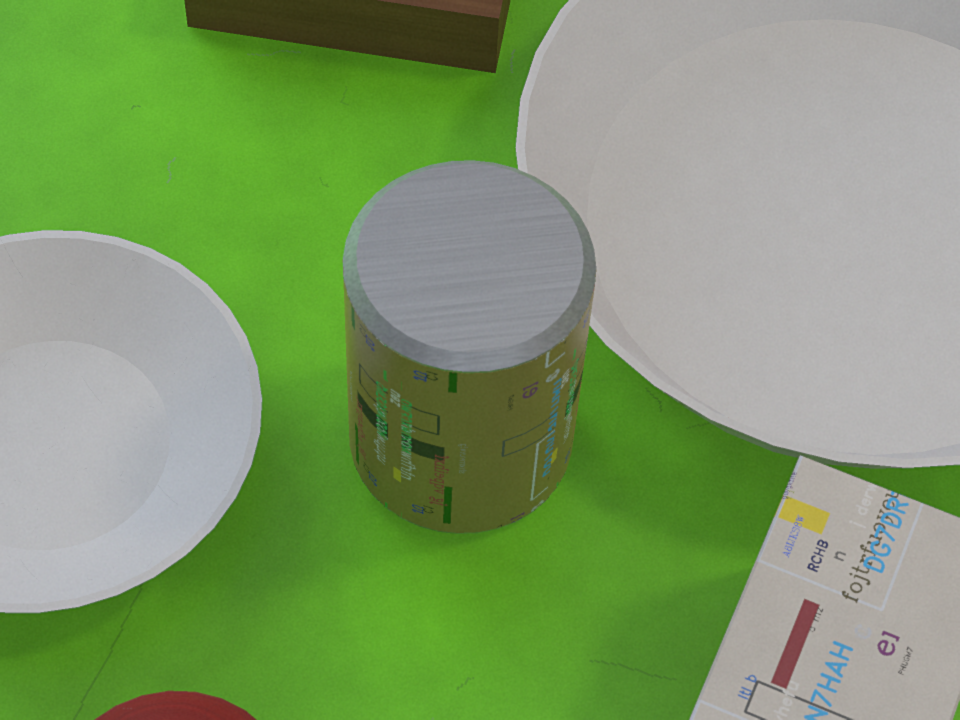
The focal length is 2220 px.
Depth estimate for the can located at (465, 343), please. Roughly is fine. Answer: approximately 63cm
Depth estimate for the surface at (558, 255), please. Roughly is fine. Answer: approximately 65cm
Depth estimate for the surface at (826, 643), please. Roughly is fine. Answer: approximately 62cm
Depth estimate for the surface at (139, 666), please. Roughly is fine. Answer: approximately 69cm
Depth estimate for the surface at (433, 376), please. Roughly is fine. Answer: approximately 63cm
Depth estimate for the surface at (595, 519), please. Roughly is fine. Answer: approximately 73cm
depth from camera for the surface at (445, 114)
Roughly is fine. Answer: approximately 81cm
